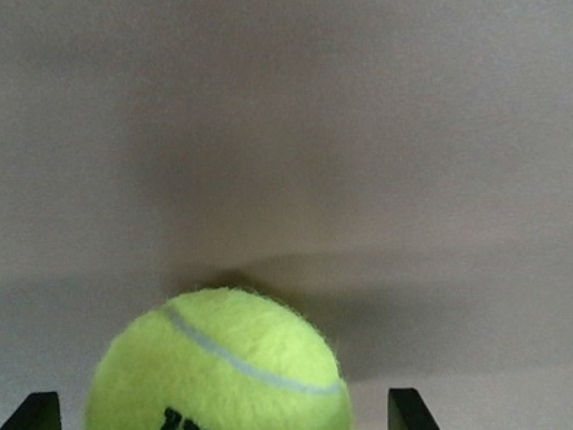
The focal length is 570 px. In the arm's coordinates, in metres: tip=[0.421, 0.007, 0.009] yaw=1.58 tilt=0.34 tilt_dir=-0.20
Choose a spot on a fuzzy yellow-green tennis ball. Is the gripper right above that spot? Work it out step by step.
Fuzzy yellow-green tennis ball: pixel (221, 416)
Going straight down, the gripper lands at: (231, 359)
Gap right in the picture ≈ 0.004 m
Gap up in the picture ≈ 0.028 m, after correcting for the viewing angle (in raw pixels, the point is below the landing spot)
Picture right, in the arm's axes = (cos(yaw), sin(yaw)) = (cos(1.58), sin(1.58)) = (-0.009, 1.000)
Picture up, in the arm's axes = (-sin(yaw), cos(yaw)) = (-1.000, -0.009)
Move = gap right × picture right + gap up × picture up = 0.004 × (-0.009, 1.000) + 0.028 × (-1.000, -0.009) = (-0.028, 0.004) m
Target = tip + move = (0.421, 0.007) + (-0.028, 0.004) = (0.393, 0.011) m
Distance to move = √((-0.028)² + 0.004²) = 0.028 m
Lined up (within 0.02 m)? 0.028 ≥ 0.02, so no
